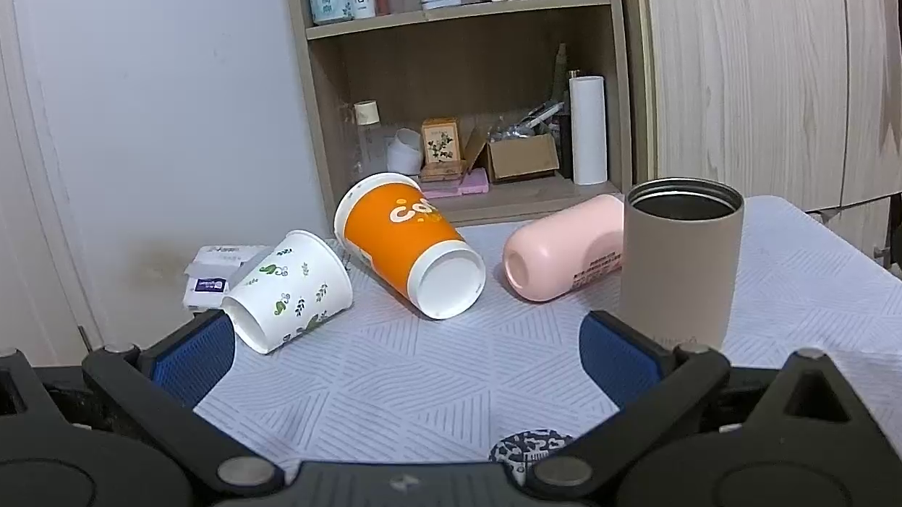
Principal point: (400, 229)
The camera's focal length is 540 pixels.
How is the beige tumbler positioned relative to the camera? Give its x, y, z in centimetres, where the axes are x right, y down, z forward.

(15.5, 4.3, 26.7)

